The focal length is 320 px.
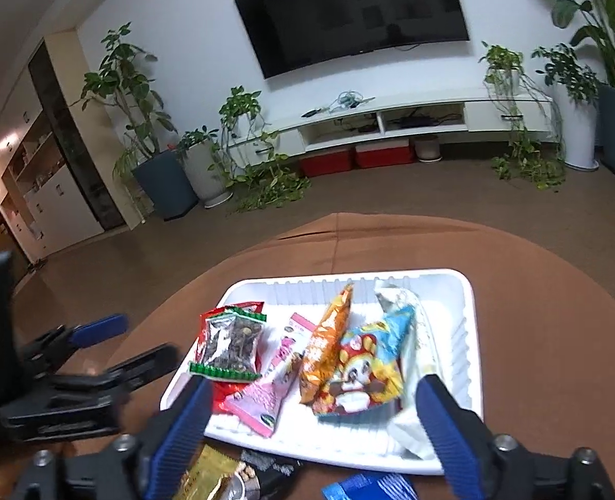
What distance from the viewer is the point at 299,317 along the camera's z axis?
0.990 ft

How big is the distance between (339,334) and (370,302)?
0.078 meters

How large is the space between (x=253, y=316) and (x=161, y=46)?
2571mm

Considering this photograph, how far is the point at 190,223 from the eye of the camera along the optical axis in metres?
2.240

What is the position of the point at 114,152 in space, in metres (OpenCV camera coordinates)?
(-1.778, -0.965, 2.450)

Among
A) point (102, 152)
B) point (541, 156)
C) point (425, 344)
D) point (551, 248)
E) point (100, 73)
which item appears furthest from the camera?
point (102, 152)

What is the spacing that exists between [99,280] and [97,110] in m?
1.572

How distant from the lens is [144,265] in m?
1.951

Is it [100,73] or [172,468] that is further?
[100,73]

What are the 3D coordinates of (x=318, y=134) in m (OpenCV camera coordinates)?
(0.073, -0.783, 2.032)

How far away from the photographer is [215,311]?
30.4cm

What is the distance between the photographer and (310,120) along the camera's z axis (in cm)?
185.0

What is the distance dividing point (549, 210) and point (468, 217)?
1.354ft

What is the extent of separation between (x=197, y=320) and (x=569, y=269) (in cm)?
48.1

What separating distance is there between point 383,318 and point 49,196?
412.5cm

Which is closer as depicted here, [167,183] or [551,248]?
[551,248]

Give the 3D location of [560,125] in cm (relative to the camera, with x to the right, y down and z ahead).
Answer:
(141.8, -78.6, 127.4)

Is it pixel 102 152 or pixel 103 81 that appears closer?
pixel 103 81

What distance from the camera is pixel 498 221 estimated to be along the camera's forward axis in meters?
1.155

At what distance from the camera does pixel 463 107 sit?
145.8cm

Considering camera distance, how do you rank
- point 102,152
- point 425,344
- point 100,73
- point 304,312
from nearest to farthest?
point 425,344 → point 304,312 → point 100,73 → point 102,152

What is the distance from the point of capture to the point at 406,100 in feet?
5.418

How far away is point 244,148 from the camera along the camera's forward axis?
204.0cm
